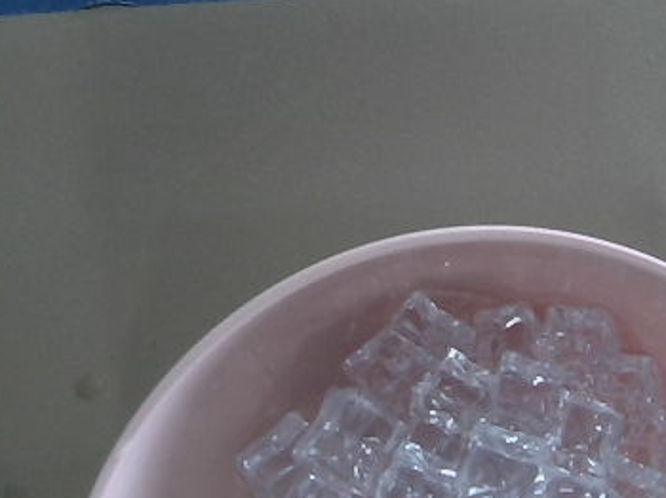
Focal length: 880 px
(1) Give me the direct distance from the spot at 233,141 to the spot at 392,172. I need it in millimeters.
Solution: 58 millimeters
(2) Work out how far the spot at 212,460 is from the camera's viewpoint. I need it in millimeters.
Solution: 266 millimeters
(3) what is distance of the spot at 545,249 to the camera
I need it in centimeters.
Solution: 21.1 centimeters
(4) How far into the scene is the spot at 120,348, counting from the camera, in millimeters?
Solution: 317 millimeters
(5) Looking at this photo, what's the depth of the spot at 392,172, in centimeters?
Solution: 31.0 centimeters
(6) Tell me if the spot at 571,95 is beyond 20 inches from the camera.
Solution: no
